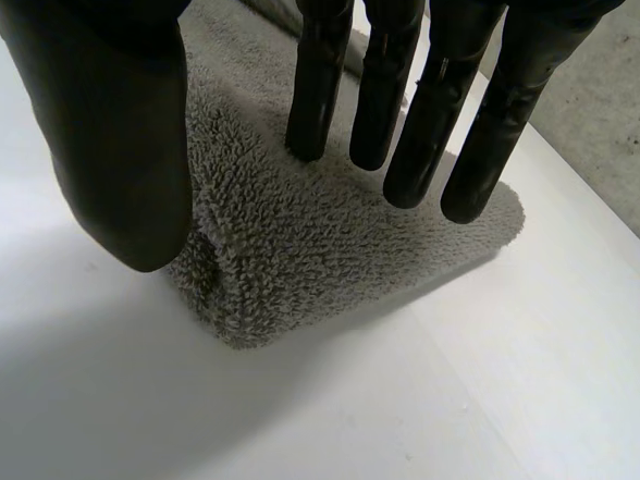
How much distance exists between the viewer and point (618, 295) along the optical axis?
0.376 m

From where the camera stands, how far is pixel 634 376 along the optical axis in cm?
28.7

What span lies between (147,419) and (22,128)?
0.363ft

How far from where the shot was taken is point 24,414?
0.332 feet

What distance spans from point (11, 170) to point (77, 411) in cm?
8.2

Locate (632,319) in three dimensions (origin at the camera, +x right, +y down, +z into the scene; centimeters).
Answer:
(26.4, 6.7, 35.6)

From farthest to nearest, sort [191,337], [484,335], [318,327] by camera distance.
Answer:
[484,335] > [318,327] > [191,337]

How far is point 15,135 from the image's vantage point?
146 mm

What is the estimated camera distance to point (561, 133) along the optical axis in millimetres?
623

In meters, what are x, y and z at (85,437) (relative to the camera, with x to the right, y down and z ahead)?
(-0.057, 0.048, 0.104)

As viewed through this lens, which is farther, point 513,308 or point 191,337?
point 513,308

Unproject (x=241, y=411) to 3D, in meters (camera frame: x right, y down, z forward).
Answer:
(-0.023, 0.051, 0.127)

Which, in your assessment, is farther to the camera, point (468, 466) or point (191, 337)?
point (468, 466)

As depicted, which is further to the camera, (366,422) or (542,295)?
(542,295)

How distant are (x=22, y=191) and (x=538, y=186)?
457 mm

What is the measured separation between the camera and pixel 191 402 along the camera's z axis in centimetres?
12.1

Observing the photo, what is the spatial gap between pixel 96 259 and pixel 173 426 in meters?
0.056

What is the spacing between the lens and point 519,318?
0.253 meters

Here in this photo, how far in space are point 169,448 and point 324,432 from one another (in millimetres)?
49

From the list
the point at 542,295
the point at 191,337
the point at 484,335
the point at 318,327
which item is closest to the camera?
the point at 191,337

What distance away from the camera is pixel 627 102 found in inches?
22.25

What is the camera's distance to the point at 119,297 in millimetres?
128
